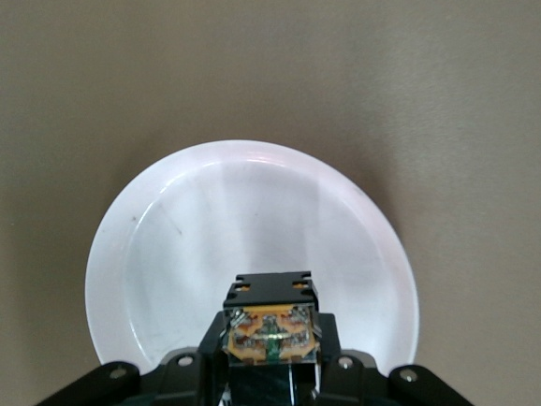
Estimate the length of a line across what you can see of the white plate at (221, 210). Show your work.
Physical size ≈ 17.6 cm
Opposite edges: (89, 256), (405, 256)
Size in pixels = 405 - 89 = 316 px
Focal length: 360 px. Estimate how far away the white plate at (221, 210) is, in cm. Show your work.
Depth = focal length * physical size / size in pixels = 360 * 17.6 / 316 = 20.1 cm
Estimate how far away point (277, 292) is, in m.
0.14
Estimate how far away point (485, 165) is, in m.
0.19
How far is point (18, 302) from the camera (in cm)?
23.6
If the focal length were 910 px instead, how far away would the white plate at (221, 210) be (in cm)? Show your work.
Depth = focal length * physical size / size in pixels = 910 * 17.6 / 316 = 50.7 cm
